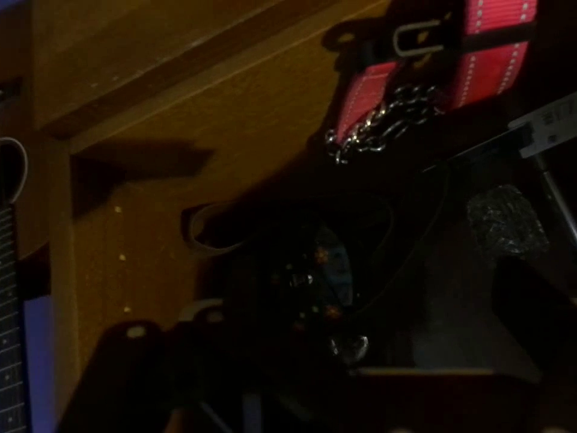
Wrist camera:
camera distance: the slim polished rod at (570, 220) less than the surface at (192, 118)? No.
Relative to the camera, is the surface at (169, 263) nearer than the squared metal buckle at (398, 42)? No.
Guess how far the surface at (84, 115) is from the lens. 24.8 cm.
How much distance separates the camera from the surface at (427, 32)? 22.1 cm.
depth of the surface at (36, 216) 61.8 cm.
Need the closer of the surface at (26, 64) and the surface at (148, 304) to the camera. The surface at (148, 304).
